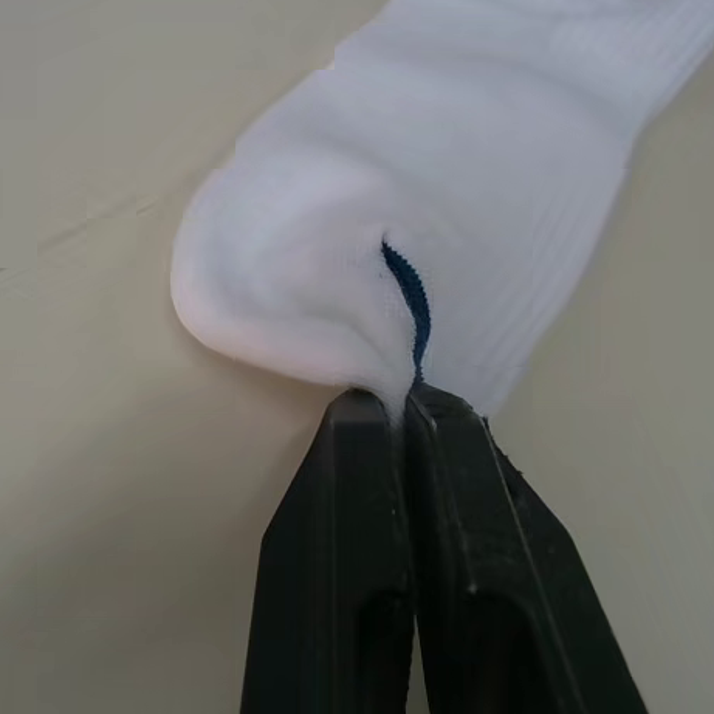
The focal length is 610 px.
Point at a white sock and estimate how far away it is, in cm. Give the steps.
Pixel: (453, 155)
Edge pixels: (328, 68), (601, 228)
Span in pixels = sqrt((601 - 328)**2 + (228 - 68)**2) = 316 px
Actual span ~ 7.4 cm
Distance from the camera = focal length * actual span / span in pixels = 610 * 7.4 / 316 = 14.3 cm
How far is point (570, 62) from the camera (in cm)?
15.4
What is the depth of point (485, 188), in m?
0.127
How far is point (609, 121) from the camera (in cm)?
15.0
